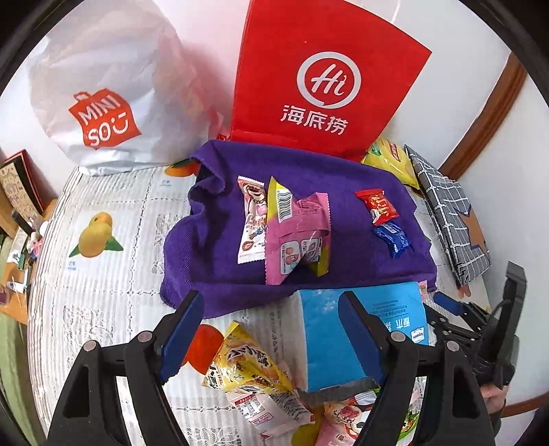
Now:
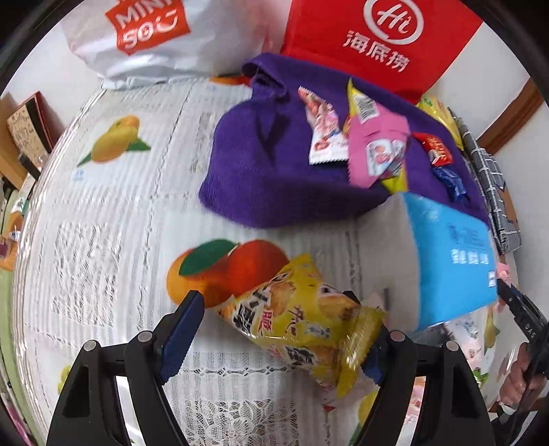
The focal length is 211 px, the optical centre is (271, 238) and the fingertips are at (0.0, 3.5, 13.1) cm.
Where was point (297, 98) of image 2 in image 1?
[237, 187]
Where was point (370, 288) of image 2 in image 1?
[286, 355]
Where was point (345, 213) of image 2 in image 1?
[264, 302]
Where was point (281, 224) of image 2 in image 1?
[219, 314]
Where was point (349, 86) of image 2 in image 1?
[272, 181]
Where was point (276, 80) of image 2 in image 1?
[216, 175]
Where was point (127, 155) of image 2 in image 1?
[106, 252]
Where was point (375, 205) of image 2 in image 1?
[289, 295]
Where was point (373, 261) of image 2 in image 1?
[288, 337]
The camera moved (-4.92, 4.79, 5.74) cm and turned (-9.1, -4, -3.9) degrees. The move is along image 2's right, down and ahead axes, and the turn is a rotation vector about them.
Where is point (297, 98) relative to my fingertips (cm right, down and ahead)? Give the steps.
In image 1: (237, 187)
Lens distortion: too large to triangulate
Depth by eye ≈ 20.5 cm
Right of the camera ≈ 3.1 cm
Down from the camera ≈ -16.3 cm
Offset = (right, down, depth) - fingertips = (3.1, -16.3, 20.5) - (0.0, 3.5, 13.1) = (3.1, -19.8, 7.4) cm
Between the fingers? no
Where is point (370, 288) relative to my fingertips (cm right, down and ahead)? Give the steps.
In image 1: (286, 355)
Lens distortion: too large to triangulate
Depth by eye ≈ 13.8 cm
Right of the camera ≈ 7.2 cm
Down from the camera ≈ 3.6 cm
Offset = (right, down, depth) - fingertips = (7.2, 3.6, 13.8) - (0.0, 3.5, 13.1) = (7.2, 0.1, 0.7) cm
Between the fingers? no
